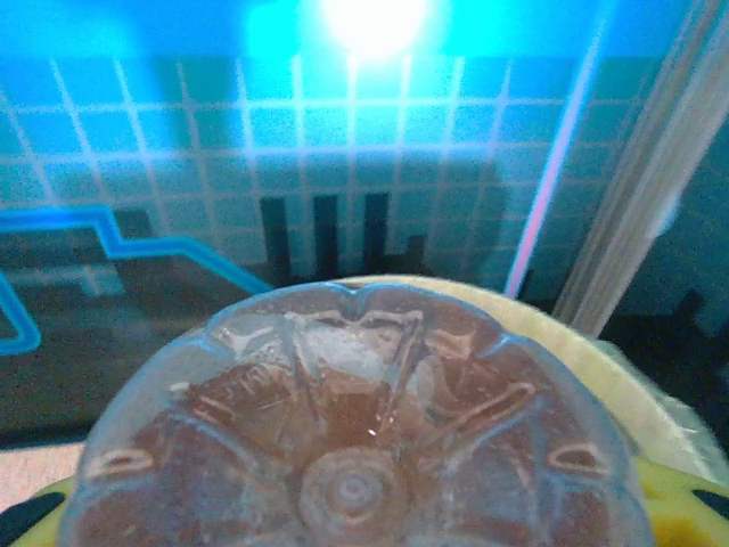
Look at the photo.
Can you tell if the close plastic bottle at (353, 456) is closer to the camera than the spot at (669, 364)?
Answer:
Yes.
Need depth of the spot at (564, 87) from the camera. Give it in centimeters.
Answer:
From the look of it, the spot at (564, 87) is 32.9cm from the camera.
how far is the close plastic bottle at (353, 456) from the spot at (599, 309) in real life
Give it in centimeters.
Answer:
Between the spot at (599, 309) and the close plastic bottle at (353, 456), the distance is 45.1cm.
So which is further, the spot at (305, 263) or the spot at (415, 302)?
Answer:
For the spot at (305, 263) versus the spot at (415, 302), the deeper object is the spot at (305, 263).
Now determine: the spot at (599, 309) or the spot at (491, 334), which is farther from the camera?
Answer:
Of the spot at (599, 309) and the spot at (491, 334), the camera is farther from the spot at (599, 309).
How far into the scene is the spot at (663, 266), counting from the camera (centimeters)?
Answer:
From the look of it, the spot at (663, 266) is 38.2cm from the camera.
